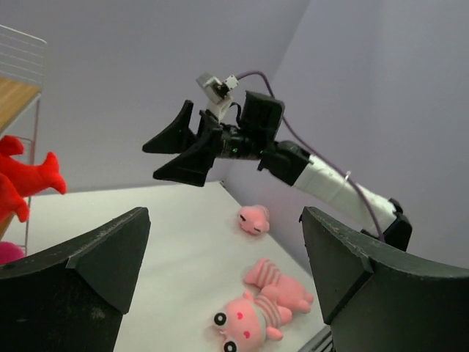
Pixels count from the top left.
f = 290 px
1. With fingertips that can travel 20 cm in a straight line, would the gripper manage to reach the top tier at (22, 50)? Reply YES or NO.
NO.
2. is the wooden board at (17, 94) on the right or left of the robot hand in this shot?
Left.
